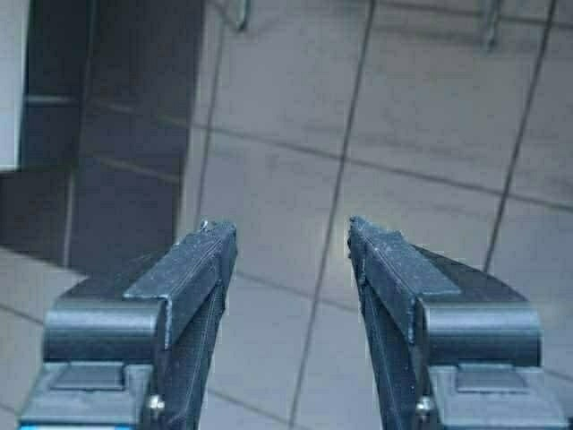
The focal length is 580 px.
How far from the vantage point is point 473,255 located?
1.075 metres

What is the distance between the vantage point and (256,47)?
44.51 inches
